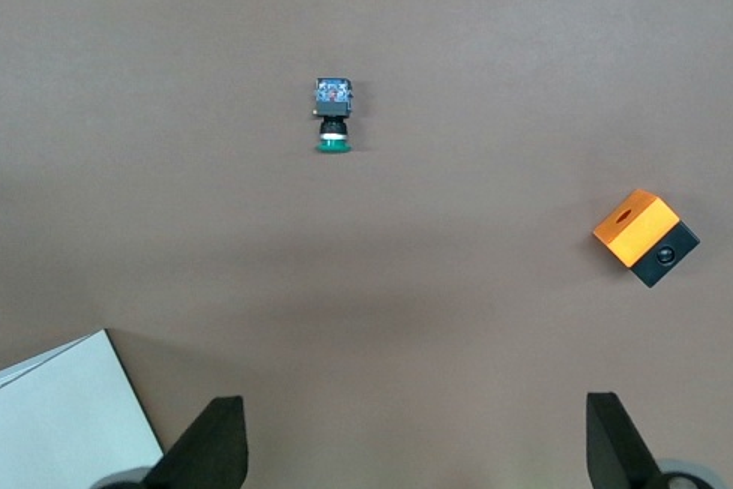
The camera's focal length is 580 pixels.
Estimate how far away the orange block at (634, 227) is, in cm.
57.2
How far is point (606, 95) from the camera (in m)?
0.641
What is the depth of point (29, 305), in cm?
68.5
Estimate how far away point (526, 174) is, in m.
0.655
